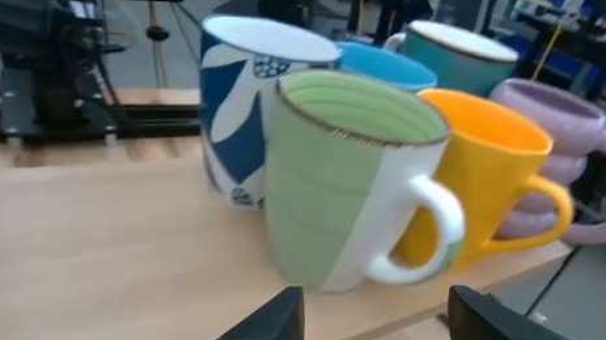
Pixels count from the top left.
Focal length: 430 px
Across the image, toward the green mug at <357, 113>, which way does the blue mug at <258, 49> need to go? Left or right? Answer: Right
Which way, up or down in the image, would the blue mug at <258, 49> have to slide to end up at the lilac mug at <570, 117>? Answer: Down
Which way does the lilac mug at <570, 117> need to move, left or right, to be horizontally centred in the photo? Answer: Left
